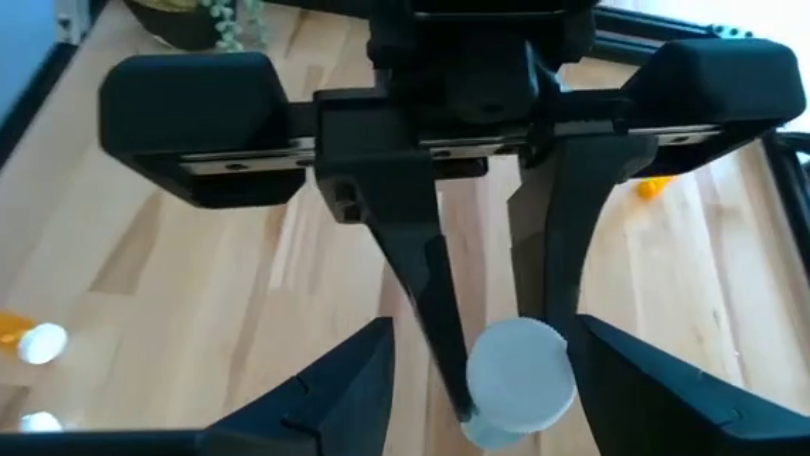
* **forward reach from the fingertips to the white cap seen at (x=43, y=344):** 0.16 meters
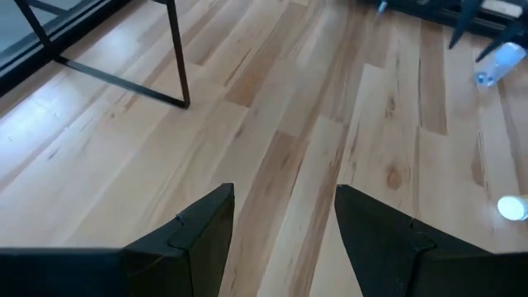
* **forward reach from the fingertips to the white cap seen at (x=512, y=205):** 0.17 meters
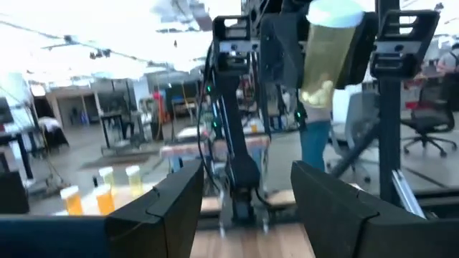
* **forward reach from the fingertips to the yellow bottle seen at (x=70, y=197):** 0.23 meters
